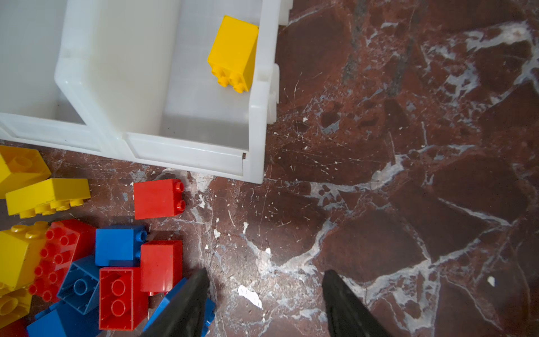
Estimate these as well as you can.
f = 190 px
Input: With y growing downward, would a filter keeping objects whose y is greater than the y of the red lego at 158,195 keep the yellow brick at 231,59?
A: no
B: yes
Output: A: no
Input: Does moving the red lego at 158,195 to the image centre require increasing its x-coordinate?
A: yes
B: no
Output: A: yes
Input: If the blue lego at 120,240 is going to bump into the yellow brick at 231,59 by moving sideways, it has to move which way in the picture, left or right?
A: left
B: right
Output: B: right
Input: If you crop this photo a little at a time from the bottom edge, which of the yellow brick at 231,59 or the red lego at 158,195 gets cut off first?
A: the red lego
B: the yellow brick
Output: A: the red lego
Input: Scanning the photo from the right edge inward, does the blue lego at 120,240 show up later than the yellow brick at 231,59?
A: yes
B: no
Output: A: yes
